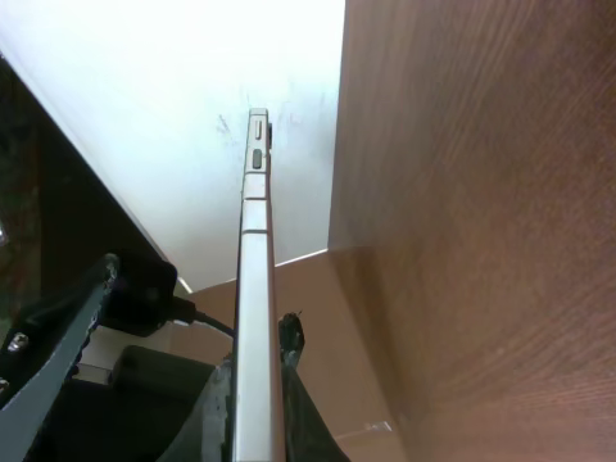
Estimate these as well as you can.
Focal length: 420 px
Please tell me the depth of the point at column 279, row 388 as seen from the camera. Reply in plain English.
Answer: The camera is 77 millimeters from the point at column 279, row 388.
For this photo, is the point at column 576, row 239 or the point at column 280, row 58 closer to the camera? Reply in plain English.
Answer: That's the point at column 576, row 239.
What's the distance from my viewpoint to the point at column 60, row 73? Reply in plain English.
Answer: 441 millimeters or so.
